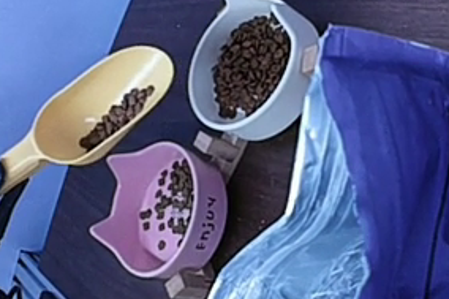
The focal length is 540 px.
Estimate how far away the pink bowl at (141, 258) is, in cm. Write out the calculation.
True span ≈ 12.8 cm
Edges: (145, 276), (178, 144)
Apparent span = √((178 − 145)² + (276 − 144)²) = 136 px
Depth = focal length × true span ÷ apparent span = 540 × 12.8 ÷ 136 = 50.8 cm
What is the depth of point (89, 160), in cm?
37.7
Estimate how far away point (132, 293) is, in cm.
53.8
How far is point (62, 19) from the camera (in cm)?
73.6
